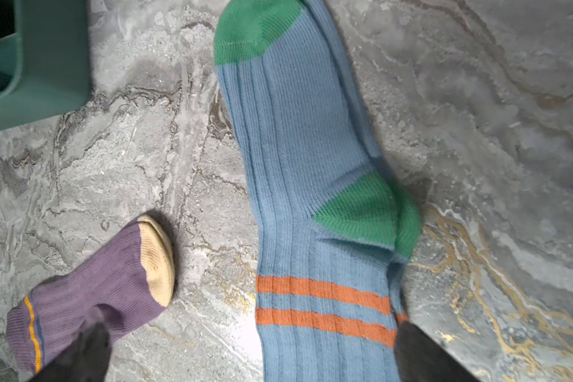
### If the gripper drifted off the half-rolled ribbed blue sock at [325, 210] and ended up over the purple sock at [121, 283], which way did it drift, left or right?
left

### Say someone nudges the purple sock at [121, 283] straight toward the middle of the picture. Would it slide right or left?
right

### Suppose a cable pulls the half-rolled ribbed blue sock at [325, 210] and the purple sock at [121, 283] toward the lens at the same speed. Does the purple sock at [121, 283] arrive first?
no

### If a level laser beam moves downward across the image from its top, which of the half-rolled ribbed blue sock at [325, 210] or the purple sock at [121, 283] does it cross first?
the half-rolled ribbed blue sock

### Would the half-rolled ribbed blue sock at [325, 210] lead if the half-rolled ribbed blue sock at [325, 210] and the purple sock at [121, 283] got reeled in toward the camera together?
yes

